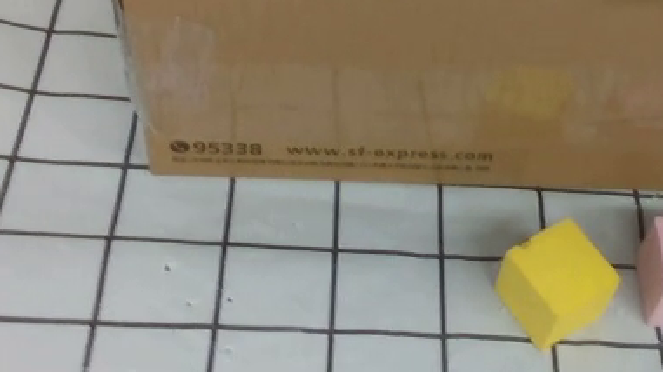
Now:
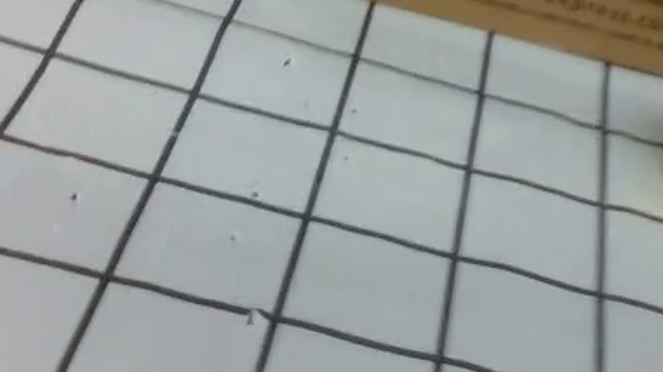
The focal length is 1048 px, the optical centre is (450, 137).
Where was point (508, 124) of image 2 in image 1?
[361, 274]
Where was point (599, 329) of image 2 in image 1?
out of view
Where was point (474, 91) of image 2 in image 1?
[329, 249]
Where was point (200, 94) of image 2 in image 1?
[99, 321]
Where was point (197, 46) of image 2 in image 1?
[89, 272]
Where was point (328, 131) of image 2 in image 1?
[210, 328]
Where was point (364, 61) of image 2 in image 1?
[232, 246]
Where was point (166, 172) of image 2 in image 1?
out of view
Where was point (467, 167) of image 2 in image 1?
[329, 330]
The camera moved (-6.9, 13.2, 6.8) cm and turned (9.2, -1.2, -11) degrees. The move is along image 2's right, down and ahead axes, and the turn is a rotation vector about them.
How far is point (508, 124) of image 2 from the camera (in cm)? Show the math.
In image 1: (361, 274)
Lens distortion: small
With the camera's turn undone = (361, 274) rotated by (-9.2, 1.2, 11) degrees = (339, 431)
Shift in y = 431 - 124 = 307 px
Pixels from centre = 431 - 137 = 294 px
Depth = (focal length · move down - pixels from centre · move ahead) / shift = (1048 · 13.2 - 294 · 6.8) / 307 = (13833.6 - 1999.2) / 307 = 11834.4 / 307 = 38.5 cm
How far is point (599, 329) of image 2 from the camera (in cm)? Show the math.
In image 1: out of view, so can't triangulate
Depth ≈ 32.6 cm
